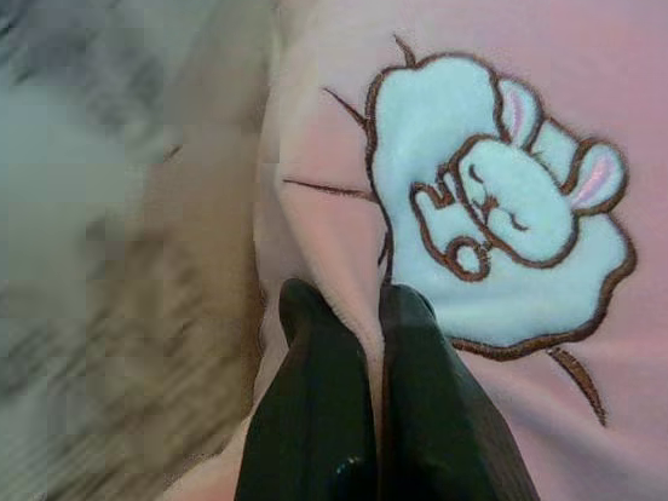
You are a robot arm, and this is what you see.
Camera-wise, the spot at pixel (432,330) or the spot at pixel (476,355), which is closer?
The spot at pixel (432,330)

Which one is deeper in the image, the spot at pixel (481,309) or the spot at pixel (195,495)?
The spot at pixel (481,309)

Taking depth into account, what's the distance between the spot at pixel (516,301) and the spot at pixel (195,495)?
7.4 cm

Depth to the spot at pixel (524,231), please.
11.5 cm

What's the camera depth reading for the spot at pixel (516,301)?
10.7 cm

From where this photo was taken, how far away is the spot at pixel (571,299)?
10.9 cm

